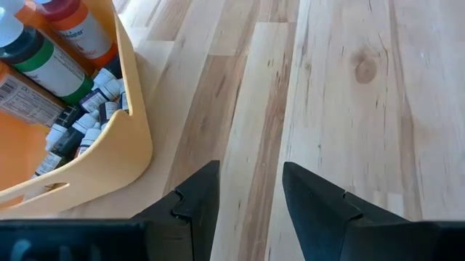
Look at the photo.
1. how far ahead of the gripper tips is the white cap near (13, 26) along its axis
Approximately 9.3 cm.
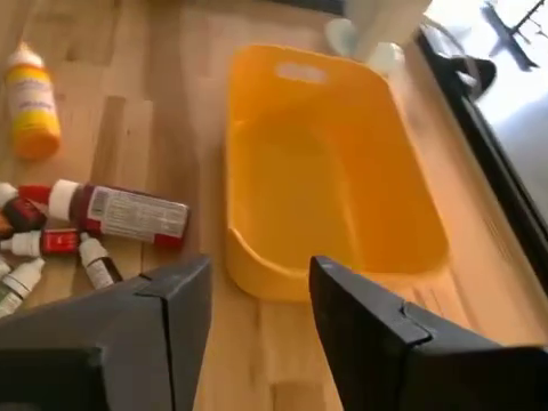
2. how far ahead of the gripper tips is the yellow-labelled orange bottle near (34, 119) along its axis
Approximately 17.8 cm.
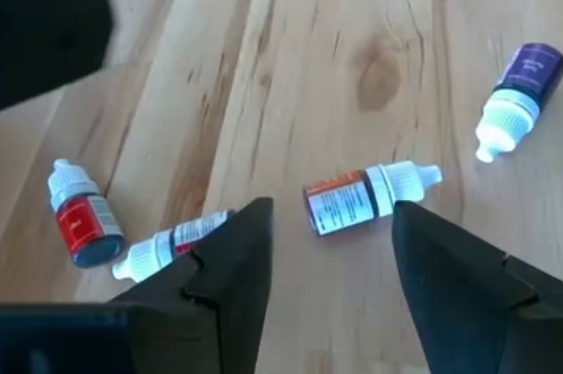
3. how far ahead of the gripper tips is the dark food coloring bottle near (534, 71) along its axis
Approximately 5.8 cm.
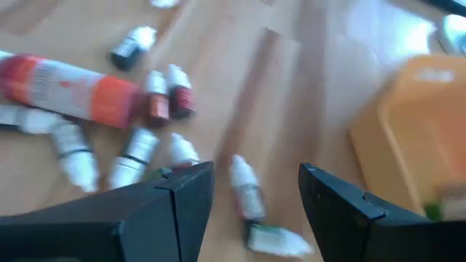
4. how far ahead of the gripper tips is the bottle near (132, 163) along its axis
Approximately 4.4 cm.
